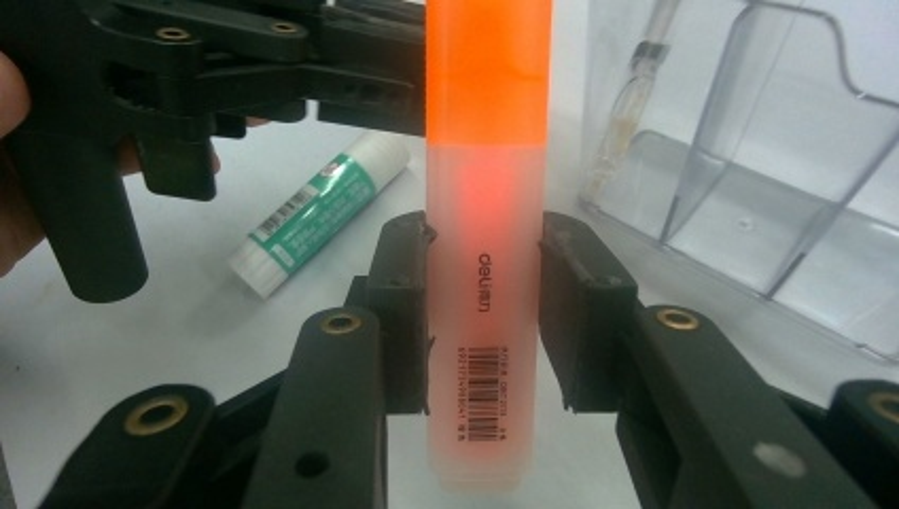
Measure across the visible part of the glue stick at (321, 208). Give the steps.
Real size ≈ 2.4 cm
Edges: (301, 186), (338, 227)
Size in the image = √((338 - 301)² + (227 - 186)²) = 55 px
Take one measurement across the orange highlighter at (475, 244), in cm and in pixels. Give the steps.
Real size ≈ 2.0 cm
Edges: (431, 244), (537, 244)
Size in the image = 537 - 431 = 106 px
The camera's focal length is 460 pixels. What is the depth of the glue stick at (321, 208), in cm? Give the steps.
Distance from the camera = focal length × real size / size in the image = 460 × 2.4 / 55 = 20.1 cm
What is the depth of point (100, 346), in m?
0.204
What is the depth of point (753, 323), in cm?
16.4
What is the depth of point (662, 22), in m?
0.122
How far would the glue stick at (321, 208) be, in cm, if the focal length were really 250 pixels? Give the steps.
Distance from the camera = focal length × real size / size in the image = 250 × 2.4 / 55 = 10.9 cm
